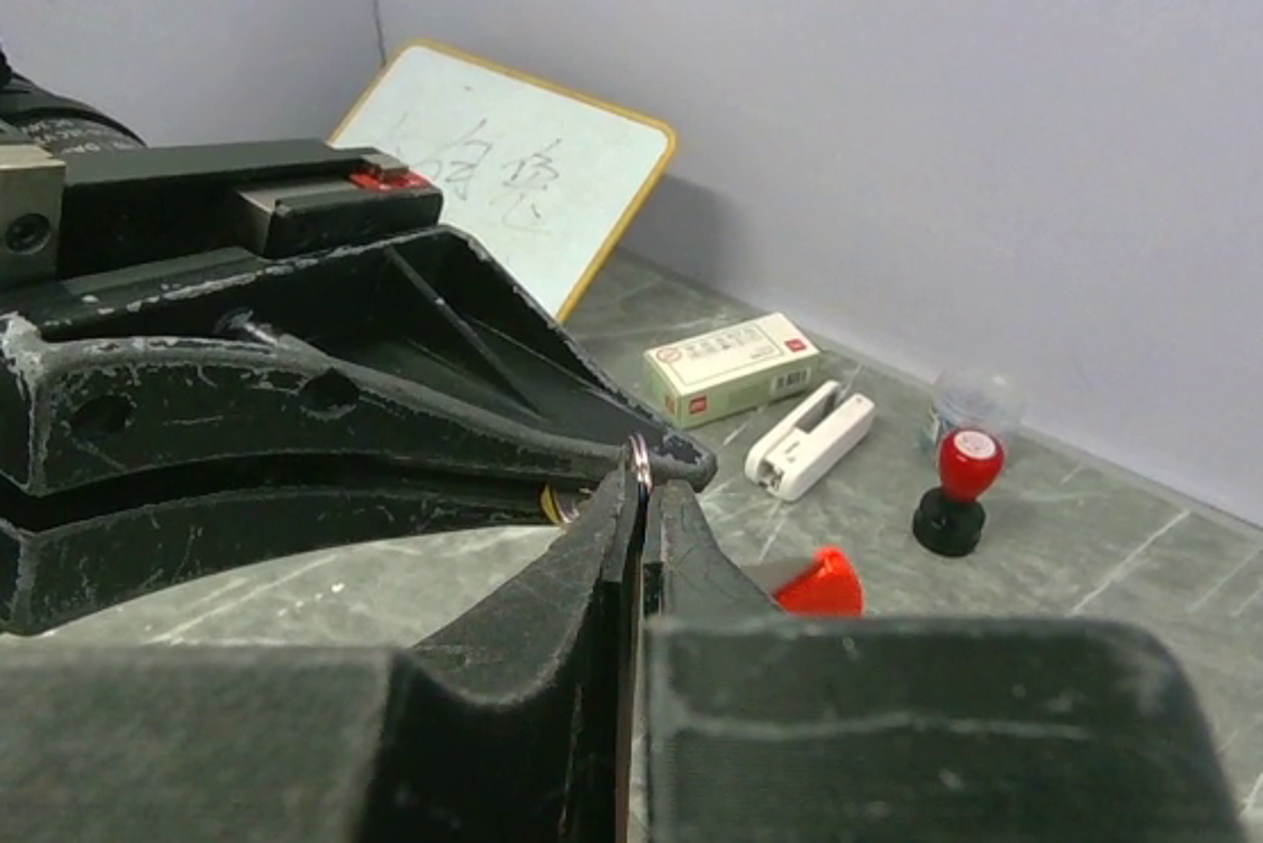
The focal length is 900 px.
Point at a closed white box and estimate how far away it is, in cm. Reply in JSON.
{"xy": [730, 366], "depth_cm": 61.4}
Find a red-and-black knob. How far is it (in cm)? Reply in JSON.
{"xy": [962, 473], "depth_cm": 50.8}
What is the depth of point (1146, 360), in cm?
59.1
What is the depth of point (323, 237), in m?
0.167
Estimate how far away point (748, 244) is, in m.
0.740
